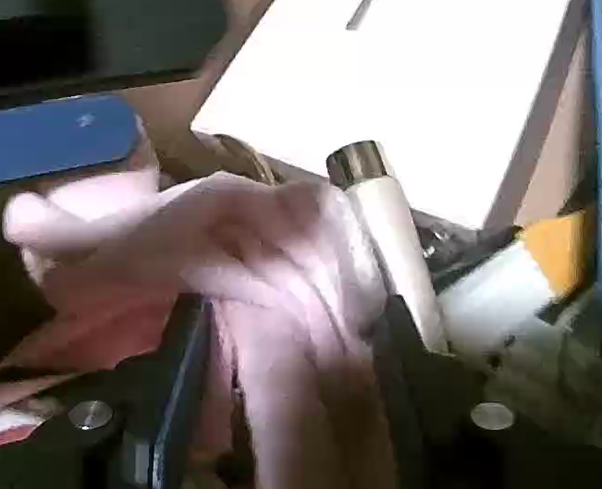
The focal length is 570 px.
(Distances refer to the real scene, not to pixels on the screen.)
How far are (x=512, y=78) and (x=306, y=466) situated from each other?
0.413 ft

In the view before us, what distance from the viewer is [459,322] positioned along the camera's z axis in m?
0.14

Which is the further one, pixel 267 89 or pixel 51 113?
pixel 267 89

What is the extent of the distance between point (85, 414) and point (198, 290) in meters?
0.05

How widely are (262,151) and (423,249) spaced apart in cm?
6.4

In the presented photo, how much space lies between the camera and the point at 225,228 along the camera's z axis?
0.12 m

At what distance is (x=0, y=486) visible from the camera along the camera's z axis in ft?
0.23

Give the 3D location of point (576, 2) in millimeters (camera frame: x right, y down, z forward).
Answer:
(98, -81, 169)

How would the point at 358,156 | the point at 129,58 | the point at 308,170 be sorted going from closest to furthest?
the point at 129,58 < the point at 358,156 < the point at 308,170

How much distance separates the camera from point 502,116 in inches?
6.20

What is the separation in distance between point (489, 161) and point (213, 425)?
0.10 meters

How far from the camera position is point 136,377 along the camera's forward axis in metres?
0.09

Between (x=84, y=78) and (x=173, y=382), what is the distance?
0.05 metres

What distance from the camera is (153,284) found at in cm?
12.6

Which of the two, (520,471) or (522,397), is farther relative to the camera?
(522,397)

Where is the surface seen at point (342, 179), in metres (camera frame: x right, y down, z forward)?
(0.011, -0.016, 0.143)

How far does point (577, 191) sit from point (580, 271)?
0.04 m

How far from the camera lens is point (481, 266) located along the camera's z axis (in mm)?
147

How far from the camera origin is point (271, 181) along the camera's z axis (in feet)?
0.60

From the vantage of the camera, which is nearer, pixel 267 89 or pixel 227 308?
pixel 227 308

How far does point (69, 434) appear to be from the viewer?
0.08 m

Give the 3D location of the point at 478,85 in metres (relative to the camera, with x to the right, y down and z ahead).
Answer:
(0.055, -0.048, 0.165)

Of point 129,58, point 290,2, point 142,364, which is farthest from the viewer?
point 290,2
